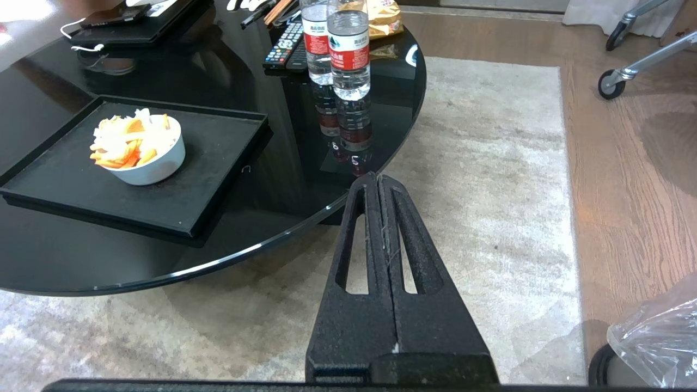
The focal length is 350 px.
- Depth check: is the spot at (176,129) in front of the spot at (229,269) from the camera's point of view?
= yes
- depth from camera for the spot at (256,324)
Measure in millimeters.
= 804
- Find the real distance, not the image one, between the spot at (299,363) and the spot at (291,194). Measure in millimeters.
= 445
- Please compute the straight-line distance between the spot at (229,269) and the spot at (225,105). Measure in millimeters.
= 448
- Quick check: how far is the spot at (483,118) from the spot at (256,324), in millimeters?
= 980
